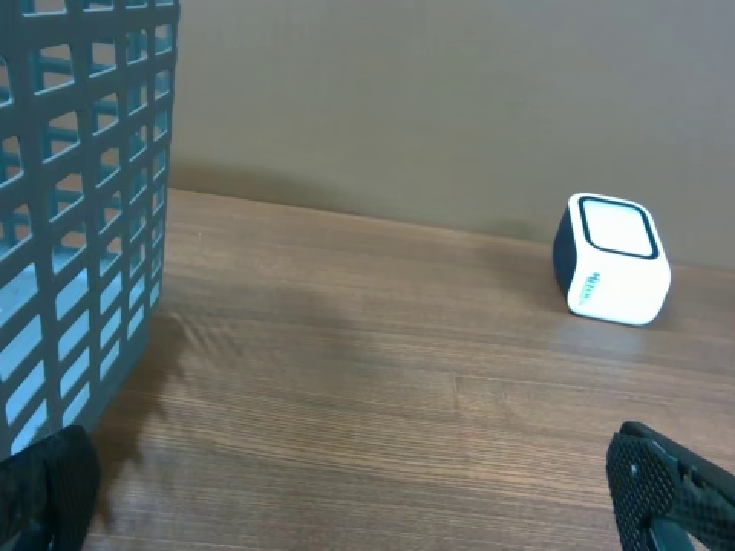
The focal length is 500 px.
Q: So how far away from us is point <498, 175> in this picture? A rough figure will do.
A: It's about 0.60 m away.
Q: Point <544, 176> is how far from the camera? A rough figure will do.
A: Approximately 0.60 m.
Q: Could you estimate how far point <212, 316> is from the camera? A rough figure will do.
A: Estimated at 0.40 m.
Q: what depth is point <114, 456> at
A rough figure will do.
A: It's about 0.28 m away.
Q: Need depth of point <438, 504> from the camera. A rough figure will do.
A: About 0.29 m.
Q: Which has the larger depth value, point <37, 326> or point <636, 504>?
A: The more distant is point <37, 326>.
Q: What distance is there between point <37, 326> and point <212, 316>? A rough figure will do.
A: 0.21 m or so.
